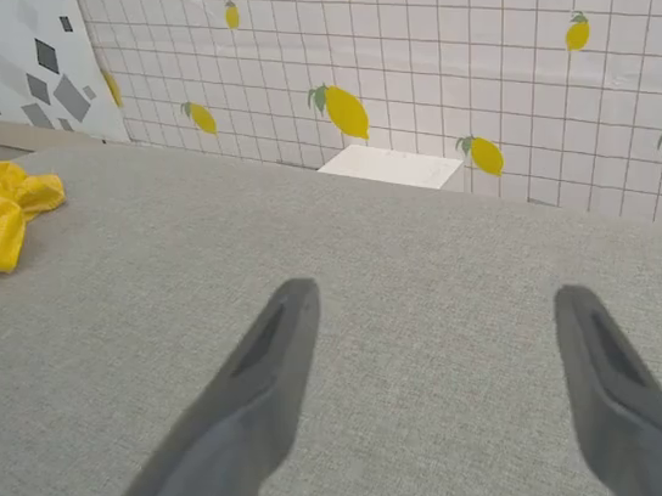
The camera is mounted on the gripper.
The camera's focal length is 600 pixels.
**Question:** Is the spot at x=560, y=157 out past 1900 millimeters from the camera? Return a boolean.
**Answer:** false

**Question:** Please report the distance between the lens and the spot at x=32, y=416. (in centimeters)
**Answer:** ~30.2 centimeters

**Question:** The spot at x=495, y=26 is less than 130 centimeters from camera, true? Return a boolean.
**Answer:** true

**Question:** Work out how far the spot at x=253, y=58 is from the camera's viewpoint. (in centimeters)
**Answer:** ~108.8 centimeters

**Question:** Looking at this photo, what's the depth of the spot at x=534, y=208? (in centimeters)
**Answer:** ~41.3 centimeters

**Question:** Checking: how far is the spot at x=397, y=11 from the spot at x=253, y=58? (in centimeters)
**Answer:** ~30.3 centimeters

